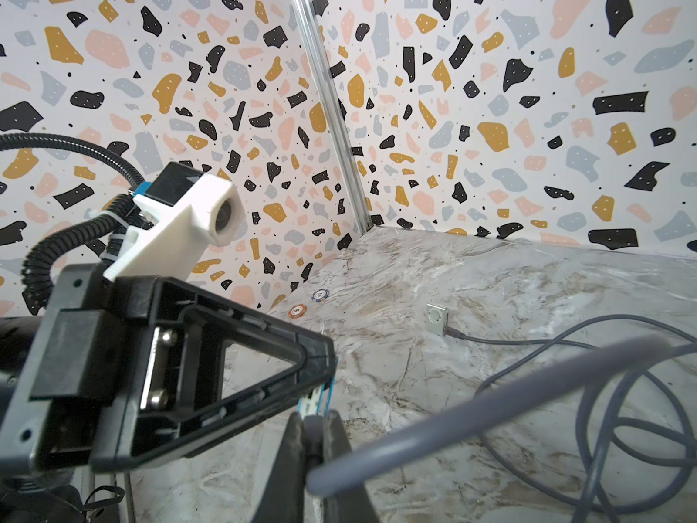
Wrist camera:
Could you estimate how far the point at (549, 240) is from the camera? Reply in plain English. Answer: That's 594 millimetres.
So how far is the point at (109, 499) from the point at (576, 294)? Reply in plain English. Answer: About 684 millimetres apart.
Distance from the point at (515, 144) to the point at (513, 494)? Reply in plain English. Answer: It comes to 490 millimetres.
